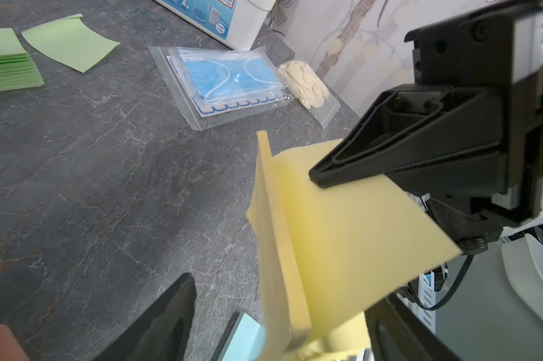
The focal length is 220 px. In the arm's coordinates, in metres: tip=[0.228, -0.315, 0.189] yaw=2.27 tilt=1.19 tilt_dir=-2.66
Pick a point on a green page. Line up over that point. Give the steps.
Green page: pixel (63, 38)
Going straight down, the gripper lands at: (190, 318)
Gap right in the picture ≈ -0.231 m
Gap up in the picture ≈ 0.280 m
Picture right, in the arm's axes = (cos(yaw), sin(yaw)) = (cos(2.27), sin(2.27)) = (-0.644, 0.765)
Picture up, in the arm's axes = (-sin(yaw), cos(yaw)) = (-0.765, -0.644)
Move = gap right × picture right + gap up × picture up = -0.231 × (-0.644, 0.765) + 0.280 × (-0.765, -0.644) = (-0.065, -0.357) m
New position = tip + move = (0.228, -0.315) + (-0.065, -0.357) = (0.163, -0.672) m
Length of the move = √((-0.065)² + (-0.357)²) = 0.363 m
Already lined up (within 0.02 m)? 0.363 ≥ 0.02, so no
